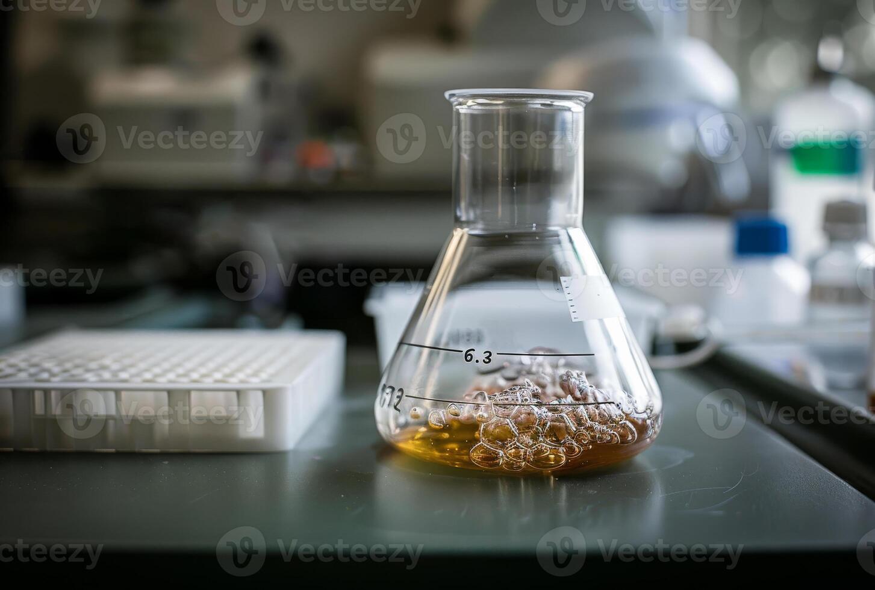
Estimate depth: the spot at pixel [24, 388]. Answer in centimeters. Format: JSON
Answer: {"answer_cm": 47.6}
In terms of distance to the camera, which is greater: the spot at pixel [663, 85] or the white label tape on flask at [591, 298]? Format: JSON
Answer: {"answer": "spot at pixel [663, 85]"}
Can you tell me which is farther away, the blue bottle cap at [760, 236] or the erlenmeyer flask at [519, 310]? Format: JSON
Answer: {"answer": "blue bottle cap"}
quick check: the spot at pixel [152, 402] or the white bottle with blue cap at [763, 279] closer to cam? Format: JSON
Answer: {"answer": "spot at pixel [152, 402]"}
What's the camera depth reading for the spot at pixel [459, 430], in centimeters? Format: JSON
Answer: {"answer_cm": 45.5}
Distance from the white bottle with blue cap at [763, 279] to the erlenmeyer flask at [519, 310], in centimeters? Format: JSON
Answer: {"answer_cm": 26.2}
